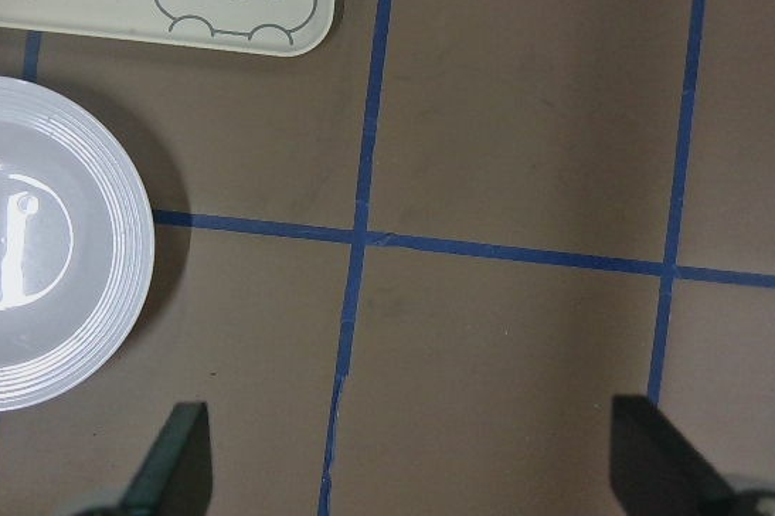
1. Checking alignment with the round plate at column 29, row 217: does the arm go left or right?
left
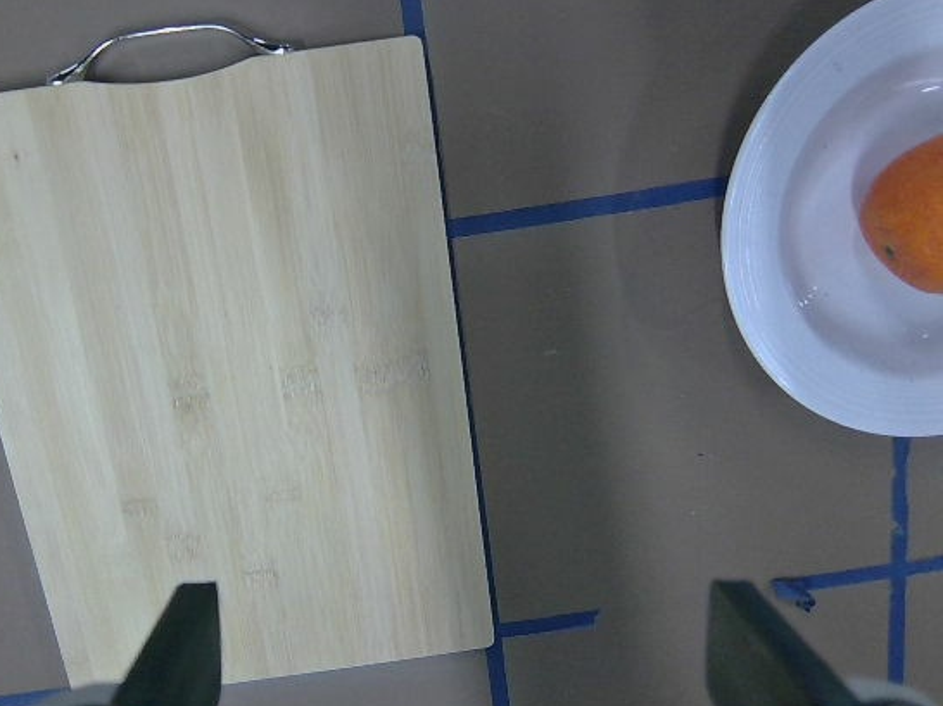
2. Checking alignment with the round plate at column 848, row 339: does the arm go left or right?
right
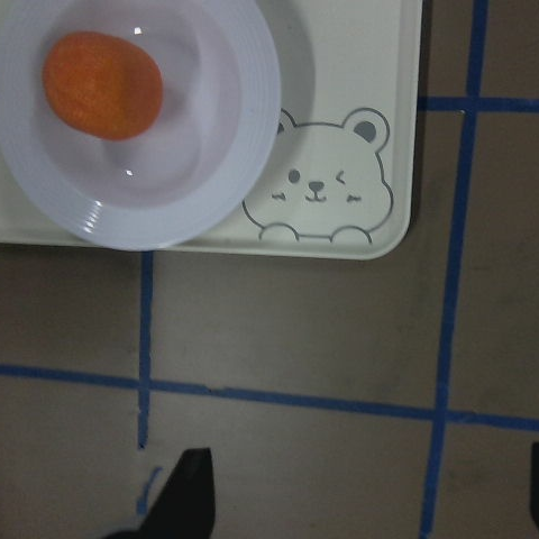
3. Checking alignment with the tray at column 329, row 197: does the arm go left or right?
left
